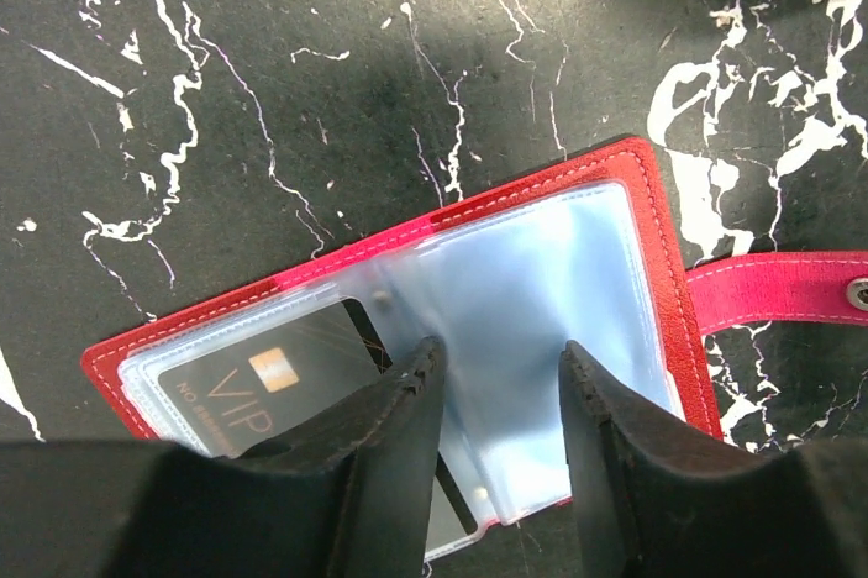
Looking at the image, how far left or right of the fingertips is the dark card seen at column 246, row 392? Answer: Best guess: 64mm left.
